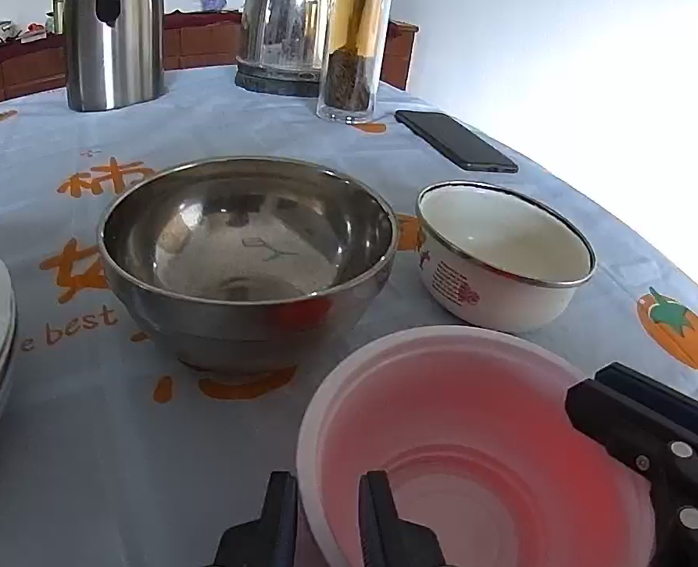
**Question:** Please tell me the depth of the spot at (280, 185) as seen from the camera.
A. 0.118 m
B. 0.240 m
**Answer:** B

**Question:** Estimate the camera's range to the spot at (539, 432).
A. 0.248 m
B. 0.161 m
C. 0.104 m
**Answer:** B

**Question:** camera distance: the spot at (124, 462) less than the spot at (672, 479)?
A. No
B. Yes
**Answer:** A

**Question:** Checking: how far is the spot at (69, 458) from my camera right now?
A. 0.711 m
B. 0.257 m
C. 0.428 m
D. 0.155 m
**Answer:** D

**Question:** distance the spot at (280, 185) and the spot at (672, 479)
A. 0.391 m
B. 0.210 m
**Answer:** B

**Question:** Say the depth of the spot at (80, 390).
A. 0.181 m
B. 0.118 m
C. 0.050 m
D. 0.077 m
**Answer:** A

**Question:** How far away from the viewer does the spot at (109, 545) sit?
A. 0.211 m
B. 0.082 m
C. 0.131 m
**Answer:** C

**Question:** Could you tell me how far apart the spot at (80, 390) and the spot at (124, 462) really are?
A. 0.045 m
B. 0.088 m
**Answer:** A

